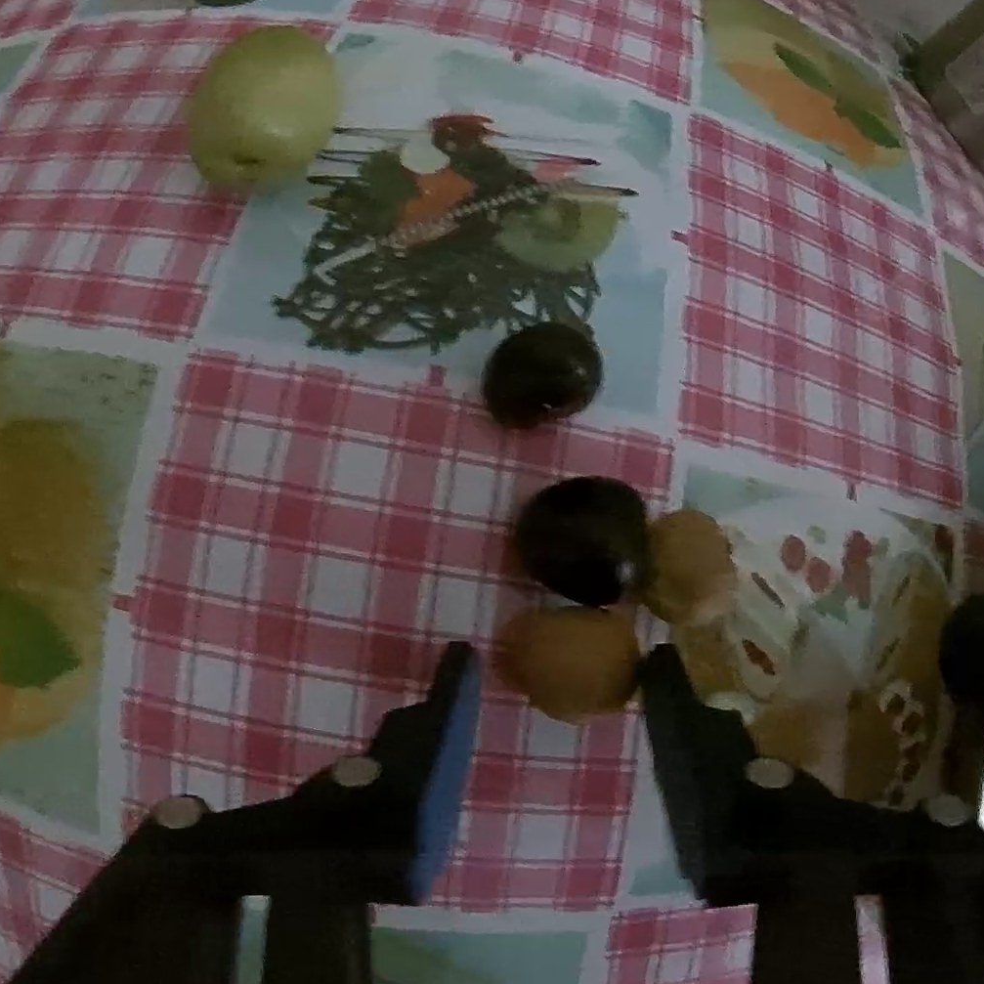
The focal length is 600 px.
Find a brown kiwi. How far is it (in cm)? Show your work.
Location: (570, 660)
Edges: (567, 606), (567, 722)
Size in pixels = 722 − 606 = 116 px
Actual size ≈ 2.4 cm
Distance = focal length × actual size ÷ size in pixels = 600 × 2.4 ÷ 116 = 12.4 cm
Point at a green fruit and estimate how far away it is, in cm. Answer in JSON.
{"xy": [264, 103], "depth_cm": 10.3}
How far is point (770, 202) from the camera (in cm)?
17.7
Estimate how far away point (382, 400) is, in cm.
13.3
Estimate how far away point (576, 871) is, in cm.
12.8
